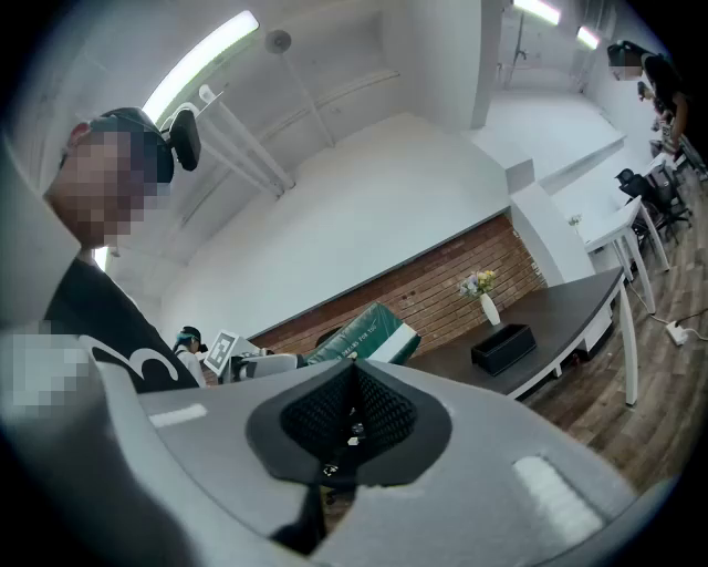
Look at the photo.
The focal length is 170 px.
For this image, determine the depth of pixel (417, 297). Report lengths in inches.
Approximately 46.0 inches.
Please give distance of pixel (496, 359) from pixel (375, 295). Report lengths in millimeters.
Somewhere around 908 millimeters.
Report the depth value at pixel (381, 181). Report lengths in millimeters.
It's roughly 1291 millimeters from the lens.
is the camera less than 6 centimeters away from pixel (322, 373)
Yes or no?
no
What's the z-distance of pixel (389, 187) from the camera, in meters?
The depth is 1.256 meters.
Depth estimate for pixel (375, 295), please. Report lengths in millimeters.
The depth is 1257 millimeters.
